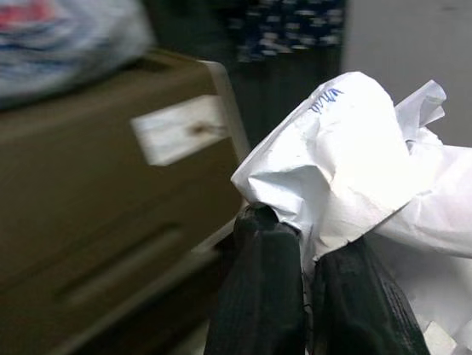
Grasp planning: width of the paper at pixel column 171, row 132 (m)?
approximately 0.052 m

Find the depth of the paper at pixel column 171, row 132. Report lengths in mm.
approximately 358 mm

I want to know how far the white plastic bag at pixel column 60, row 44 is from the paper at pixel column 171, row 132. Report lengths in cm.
approximately 13.6 cm

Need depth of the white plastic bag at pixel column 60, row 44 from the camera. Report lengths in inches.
approximately 13.5 in

